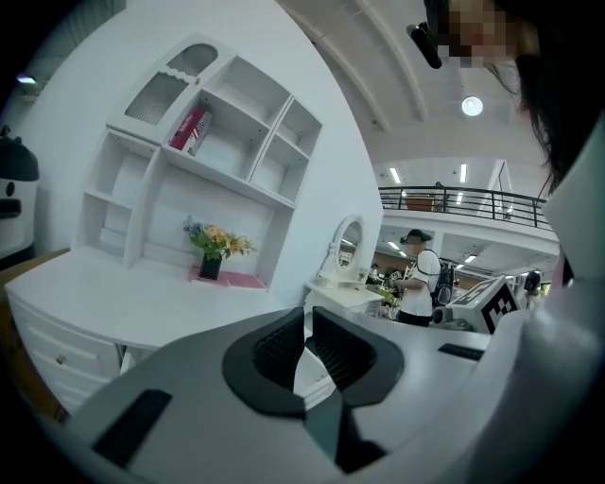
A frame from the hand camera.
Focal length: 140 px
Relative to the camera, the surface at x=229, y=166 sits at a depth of 73.6 cm.
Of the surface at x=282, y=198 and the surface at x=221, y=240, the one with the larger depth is the surface at x=282, y=198.
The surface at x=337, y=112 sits 121.7 cm from the camera.
